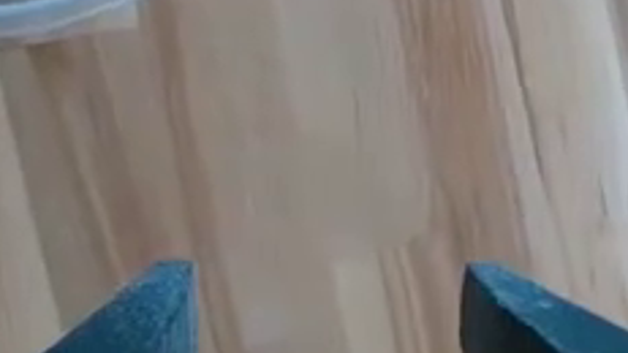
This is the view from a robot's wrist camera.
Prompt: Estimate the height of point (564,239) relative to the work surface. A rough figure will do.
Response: 0 cm

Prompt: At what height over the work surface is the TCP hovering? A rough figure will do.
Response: 16 cm

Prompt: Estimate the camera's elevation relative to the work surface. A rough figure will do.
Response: 26 cm

